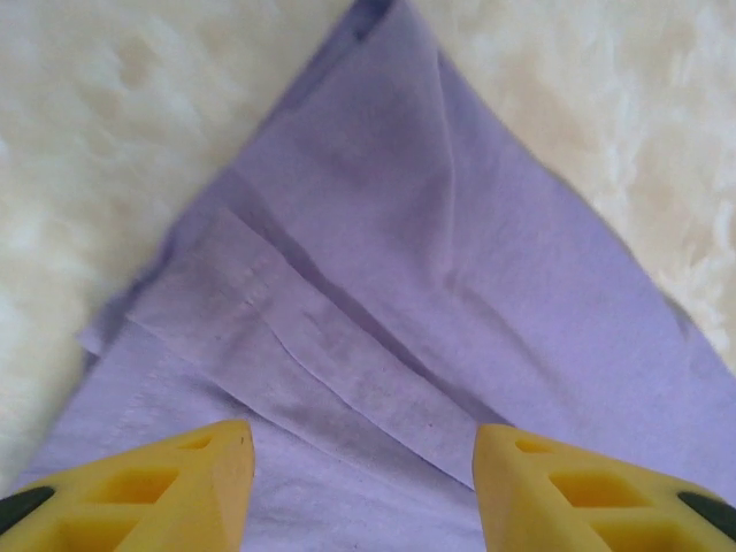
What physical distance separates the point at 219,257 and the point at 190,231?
11 mm

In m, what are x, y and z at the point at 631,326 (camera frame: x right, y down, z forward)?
(0.127, 0.022, 0.211)

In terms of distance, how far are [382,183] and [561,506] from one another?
119 mm

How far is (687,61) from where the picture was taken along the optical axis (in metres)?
0.21

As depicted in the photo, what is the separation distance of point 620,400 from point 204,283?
7.67 inches

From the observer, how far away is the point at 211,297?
0.14 meters

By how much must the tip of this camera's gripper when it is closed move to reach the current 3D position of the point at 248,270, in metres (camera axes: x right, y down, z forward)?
(-0.037, -0.037, 0.051)

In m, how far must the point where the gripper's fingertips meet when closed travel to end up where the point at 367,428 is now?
0.07

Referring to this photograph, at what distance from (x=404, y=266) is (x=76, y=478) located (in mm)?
119

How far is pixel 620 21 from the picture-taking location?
0.623 ft

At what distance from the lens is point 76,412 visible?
0.13 meters

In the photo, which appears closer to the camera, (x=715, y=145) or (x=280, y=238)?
(x=280, y=238)

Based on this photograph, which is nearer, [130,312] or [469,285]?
[130,312]

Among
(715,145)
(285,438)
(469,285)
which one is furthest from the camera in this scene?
(715,145)

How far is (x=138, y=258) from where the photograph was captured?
13.3 cm

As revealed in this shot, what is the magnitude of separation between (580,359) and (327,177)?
0.455 feet

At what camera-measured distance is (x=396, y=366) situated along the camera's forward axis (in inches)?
6.61

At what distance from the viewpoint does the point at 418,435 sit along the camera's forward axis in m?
0.17

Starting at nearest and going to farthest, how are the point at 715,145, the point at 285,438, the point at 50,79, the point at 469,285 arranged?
the point at 50,79
the point at 285,438
the point at 469,285
the point at 715,145

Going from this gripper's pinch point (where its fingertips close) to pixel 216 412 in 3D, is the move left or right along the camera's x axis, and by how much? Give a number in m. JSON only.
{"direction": "left", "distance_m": 0.047}

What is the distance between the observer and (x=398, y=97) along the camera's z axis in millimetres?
158

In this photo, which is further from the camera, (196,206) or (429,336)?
(429,336)

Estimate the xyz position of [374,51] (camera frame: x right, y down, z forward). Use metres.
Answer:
(0.005, -0.078, 0.153)

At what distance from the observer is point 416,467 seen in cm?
17.5

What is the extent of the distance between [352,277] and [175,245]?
58 mm

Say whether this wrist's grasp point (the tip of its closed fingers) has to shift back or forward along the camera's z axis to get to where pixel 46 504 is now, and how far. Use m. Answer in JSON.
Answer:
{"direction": "back", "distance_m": 0.033}

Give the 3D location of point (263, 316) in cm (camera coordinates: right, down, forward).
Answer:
(-3.2, 1.2, 14.8)
